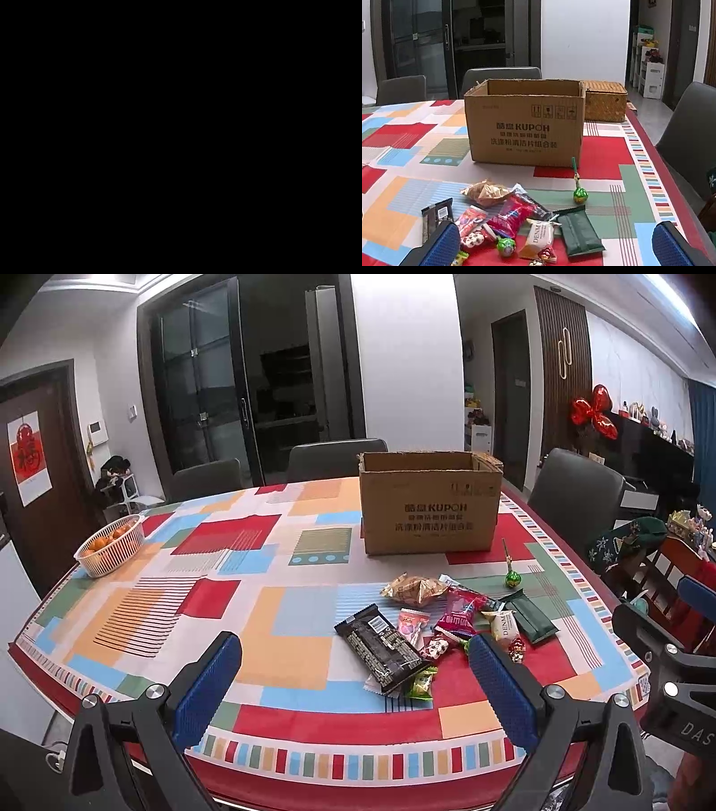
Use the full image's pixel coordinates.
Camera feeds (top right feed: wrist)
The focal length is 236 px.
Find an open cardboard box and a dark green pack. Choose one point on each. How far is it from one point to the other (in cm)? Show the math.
Open cardboard box: at (526, 122), depth ≈ 43.4 cm
Dark green pack: at (578, 231), depth ≈ 32.2 cm
Difference across the image ≈ 19.0 cm
Depth difference = 43.4 − 32.2 = 11.2 cm
Total distance = √(difference across the image² + depth difference²) = √(19.0² + 11.2²) = 22.1 cm
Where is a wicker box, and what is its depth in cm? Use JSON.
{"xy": [606, 105], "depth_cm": 68.8}
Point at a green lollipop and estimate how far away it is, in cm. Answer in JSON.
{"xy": [580, 193], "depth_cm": 38.1}
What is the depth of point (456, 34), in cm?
164.5
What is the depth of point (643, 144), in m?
0.577
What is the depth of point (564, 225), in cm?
33.5
